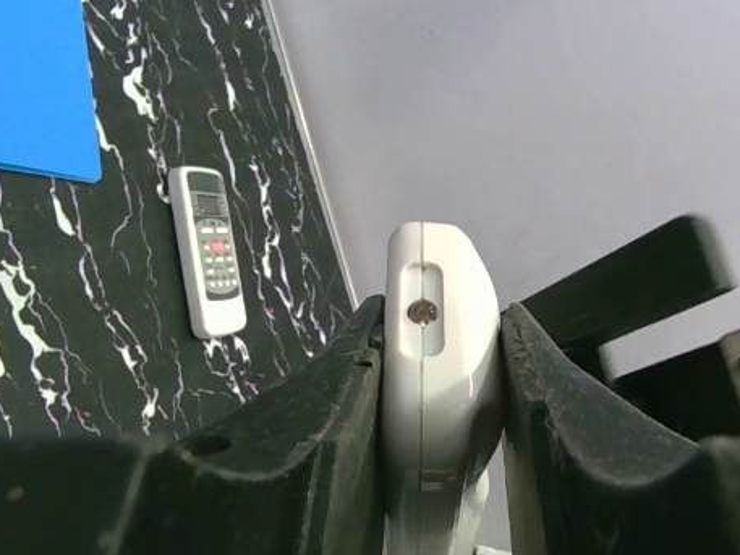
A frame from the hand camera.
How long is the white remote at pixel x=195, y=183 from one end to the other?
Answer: Around 13.3 cm.
